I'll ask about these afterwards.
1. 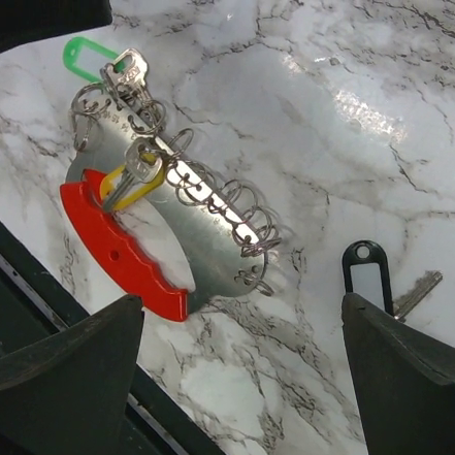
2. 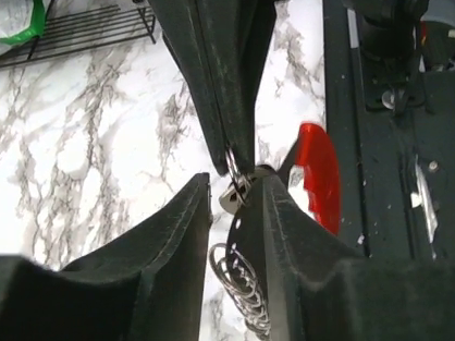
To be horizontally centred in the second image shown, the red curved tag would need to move left.
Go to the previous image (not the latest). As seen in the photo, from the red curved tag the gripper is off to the right.
